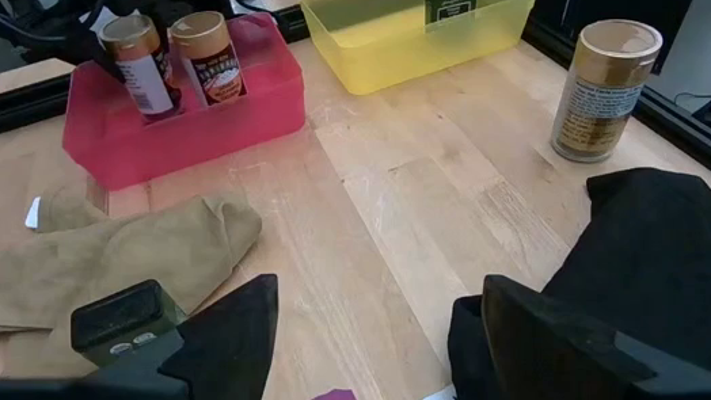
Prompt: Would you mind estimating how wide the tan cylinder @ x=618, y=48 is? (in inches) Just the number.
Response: 2.3

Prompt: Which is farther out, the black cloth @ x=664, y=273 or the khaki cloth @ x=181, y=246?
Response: khaki cloth

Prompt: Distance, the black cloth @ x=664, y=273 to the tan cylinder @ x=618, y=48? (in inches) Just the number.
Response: 7.2

